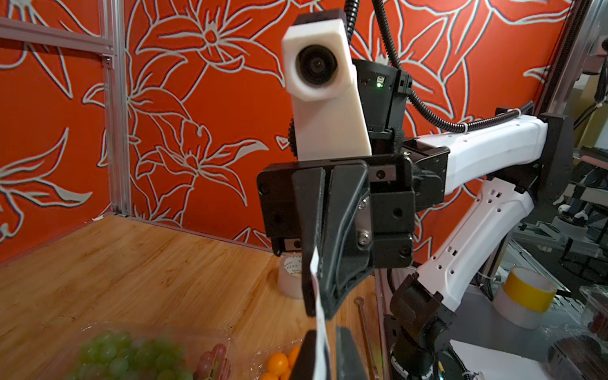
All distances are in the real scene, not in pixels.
> How far is pixel [245, 12] from pixel [328, 48]?
62.4 centimetres
> What distance is pixel [85, 175] from the camera at?
72.6 centimetres
> From pixel [509, 118], how far is pixel [87, 15]?
85.5 centimetres
> Which object lies further away from the lens, pixel [541, 302] or pixel [328, 48]?
Pixel [541, 302]
> Pixel [358, 171] and pixel [509, 118]: which of them is farther from the lens?
Pixel [509, 118]
